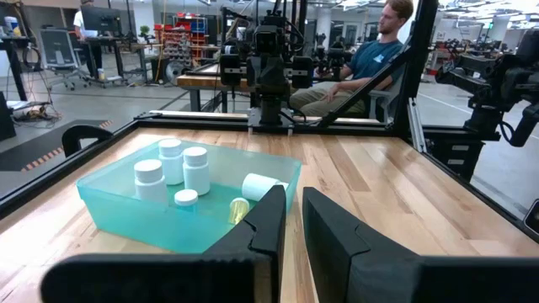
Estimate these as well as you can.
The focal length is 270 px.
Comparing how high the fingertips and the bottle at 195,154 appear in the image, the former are lower.
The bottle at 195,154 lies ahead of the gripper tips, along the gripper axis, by 30.6 cm.
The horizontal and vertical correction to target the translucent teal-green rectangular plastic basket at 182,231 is 11.4 cm left and 13.6 cm down.
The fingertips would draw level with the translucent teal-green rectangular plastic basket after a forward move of 16.9 cm.
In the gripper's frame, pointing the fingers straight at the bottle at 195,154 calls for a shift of 13.0 cm left and 9.2 cm down.
